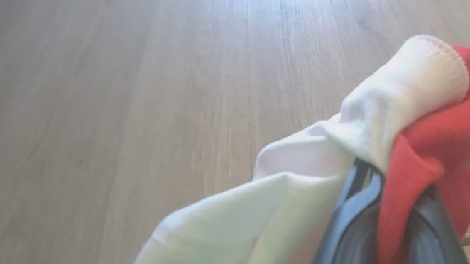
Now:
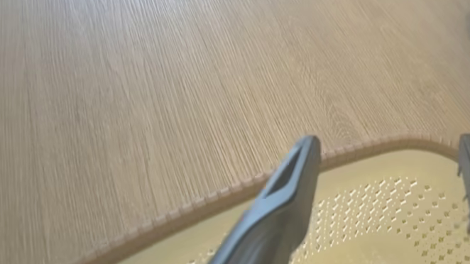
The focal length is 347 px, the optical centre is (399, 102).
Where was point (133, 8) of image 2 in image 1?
[317, 83]
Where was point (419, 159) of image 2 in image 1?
out of view
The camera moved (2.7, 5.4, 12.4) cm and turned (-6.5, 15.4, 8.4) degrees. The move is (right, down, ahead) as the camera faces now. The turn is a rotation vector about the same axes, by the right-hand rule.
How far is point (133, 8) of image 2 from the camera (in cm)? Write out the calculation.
Match in image 1: (317, 83)
Lens distortion: too large to triangulate
Depth by eye: about 45.2 cm
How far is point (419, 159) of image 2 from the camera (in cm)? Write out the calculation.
Match in image 1: out of view, so can't triangulate
Depth by eye: about 25.7 cm
